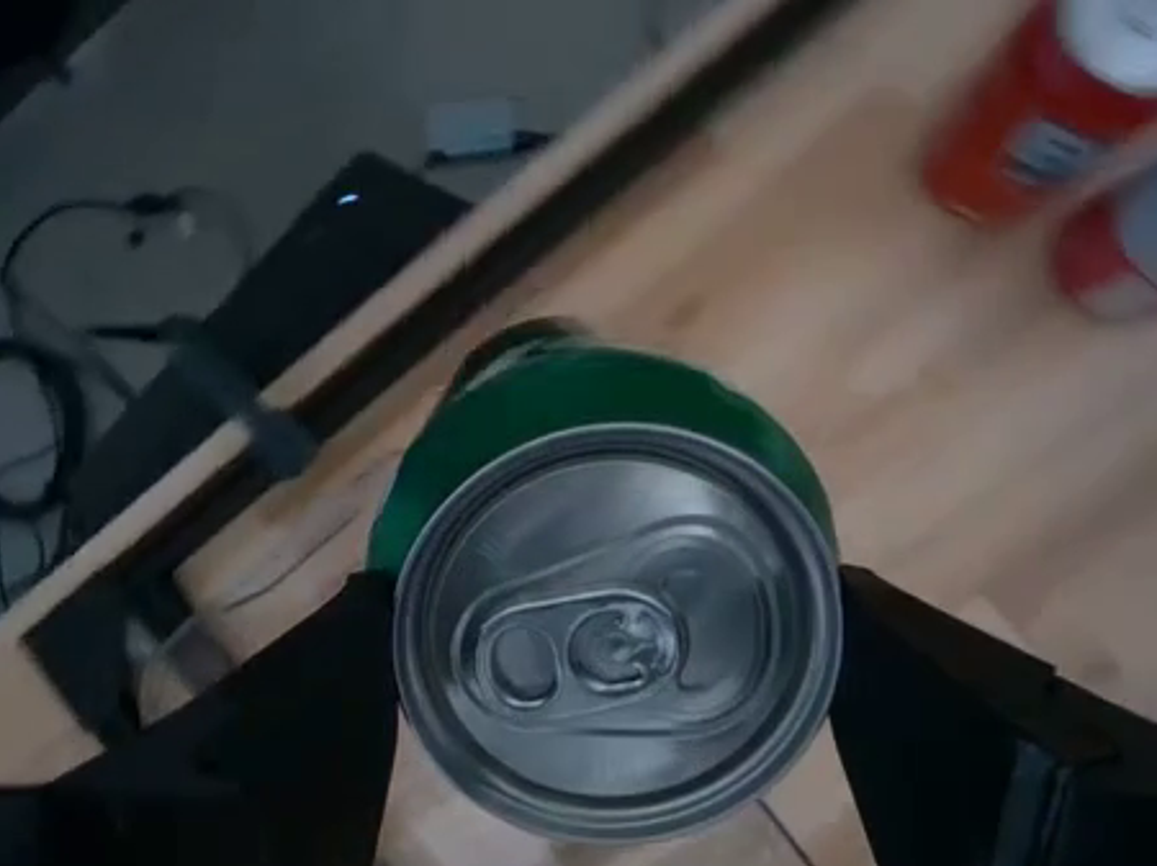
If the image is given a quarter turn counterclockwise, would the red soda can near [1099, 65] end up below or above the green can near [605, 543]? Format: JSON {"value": "above"}
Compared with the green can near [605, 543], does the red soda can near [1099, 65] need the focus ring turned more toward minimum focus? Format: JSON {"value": "no"}
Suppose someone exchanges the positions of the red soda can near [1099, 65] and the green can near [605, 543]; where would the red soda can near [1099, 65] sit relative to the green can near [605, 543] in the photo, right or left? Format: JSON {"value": "left"}
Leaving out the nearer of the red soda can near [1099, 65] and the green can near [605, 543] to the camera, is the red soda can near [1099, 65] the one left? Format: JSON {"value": "yes"}
